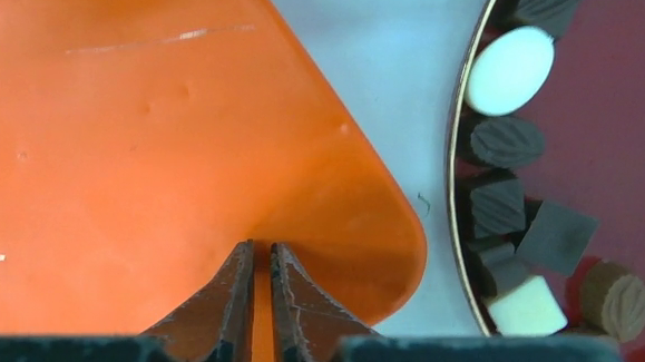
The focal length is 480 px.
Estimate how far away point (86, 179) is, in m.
0.149
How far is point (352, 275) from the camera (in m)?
0.151
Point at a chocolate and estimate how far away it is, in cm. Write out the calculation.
Position in the image: (614, 295)
Edge pixels: (599, 327), (631, 273)
Size in pixels = √((631 - 599)² + (327 - 273)²) = 63 px
Actual size ≈ 2.7 cm
Depth = focal length × actual size / size in pixels = 480 × 2.7 / 63 = 20.6 cm
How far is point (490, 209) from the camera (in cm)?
20.0
